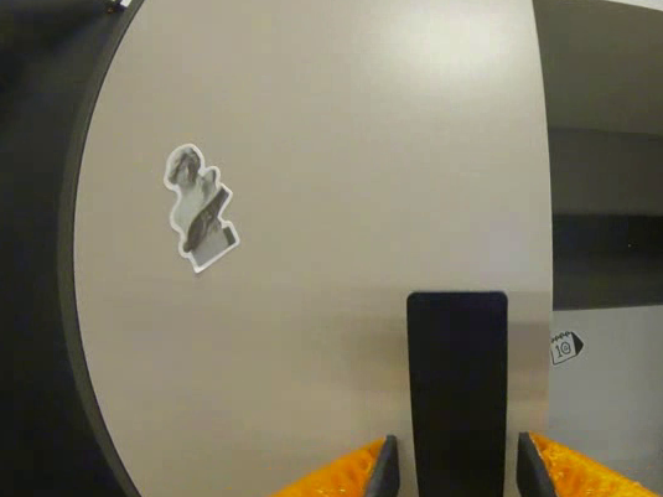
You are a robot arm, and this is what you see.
Of the point at column 299, row 29 and the dark handle @ column 457, row 429, nearest the camera position is the dark handle @ column 457, row 429.
In this image, the depth of the point at column 482, row 21 is roughly 14.4 centimeters.
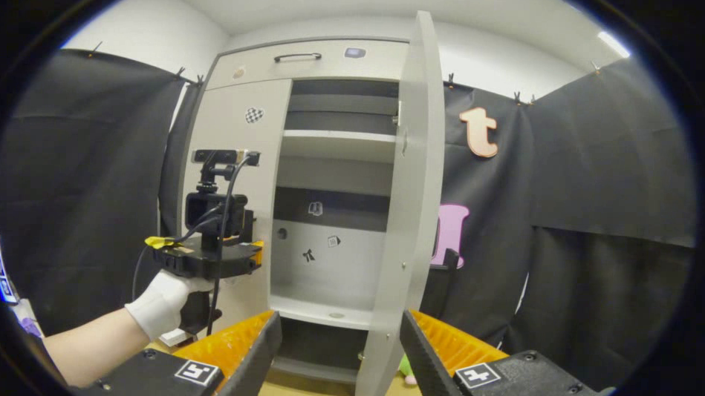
Of the point at column 468, row 268 and the shoe cabinet @ column 310, row 69, nearest the camera position is the shoe cabinet @ column 310, row 69.
In this image, the depth of the point at column 468, row 317 is roughly 33.2 centimeters.
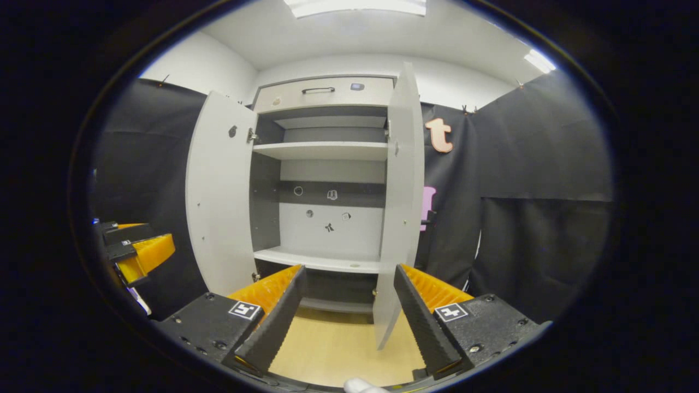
Of the point at column 368, row 201 and the dark handle @ column 318, row 90, nearest the camera position is the dark handle @ column 318, row 90.
In this image, the depth of the point at column 324, row 245 is roughly 31.3 centimeters.
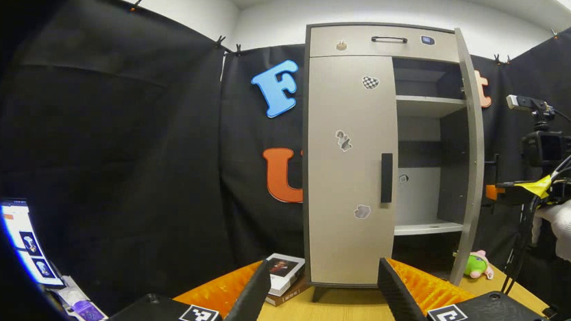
In this image, the depth of the shelves @ column 428, row 105 is roughly 54.9 centimeters.
